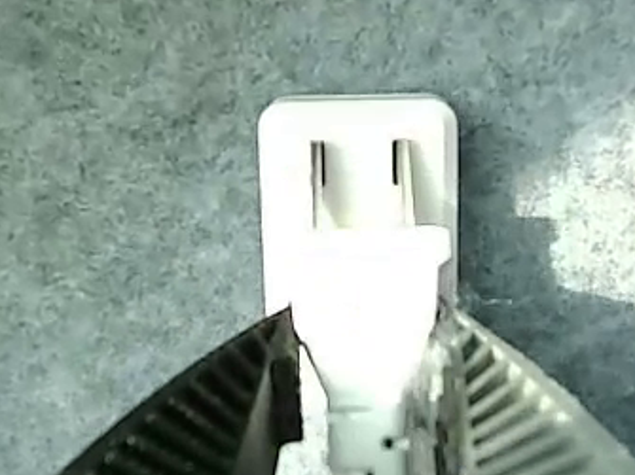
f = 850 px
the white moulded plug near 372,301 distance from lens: 12.2 centimeters.
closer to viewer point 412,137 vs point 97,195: Point 412,137.
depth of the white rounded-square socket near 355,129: 13.1 centimeters.
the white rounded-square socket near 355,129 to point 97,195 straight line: 5.1 centimeters.
